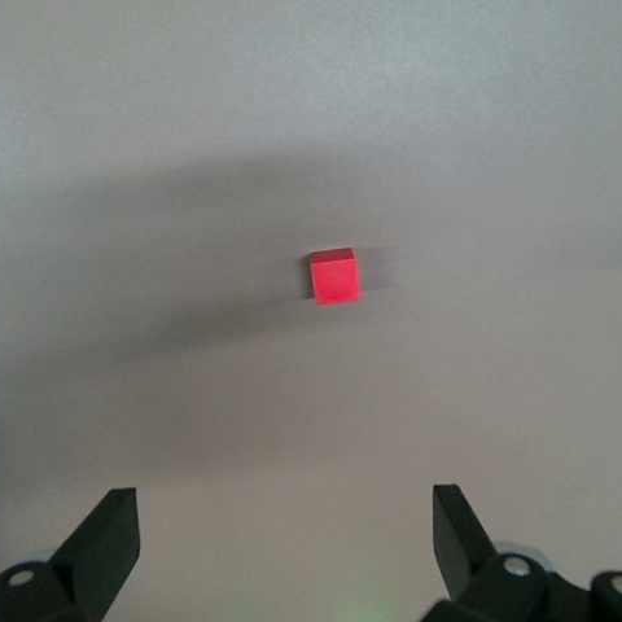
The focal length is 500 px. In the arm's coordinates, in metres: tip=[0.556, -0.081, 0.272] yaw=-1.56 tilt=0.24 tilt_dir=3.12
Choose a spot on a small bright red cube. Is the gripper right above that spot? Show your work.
Small bright red cube: at (332, 268)
Spot straight below the gripper: (304, 269)
Gap right in the image ≈ 0.022 m
Gap up in the image ≈ 0.009 m
Image right, in the arm's axes = (cos(yaw), sin(yaw)) = (cos(-1.56), sin(-1.56)) = (0.011, -1.000)
Image up, in the arm's axes = (-sin(yaw), cos(yaw)) = (1.000, 0.011)
Move = gap right * image right + gap up * image up = 0.022 * (0.011, -1.000) + 0.009 * (1.000, 0.011) = (0.009, -0.022) m
Target = tip + move = (0.556, -0.081) + (0.009, -0.022) = (0.565, -0.103) m
Length of the move = sqrt(0.009^2 + (-0.022)^2) = 0.024 m
Lined up (within 0.02 m)? 0.024 >= 0.02, so no
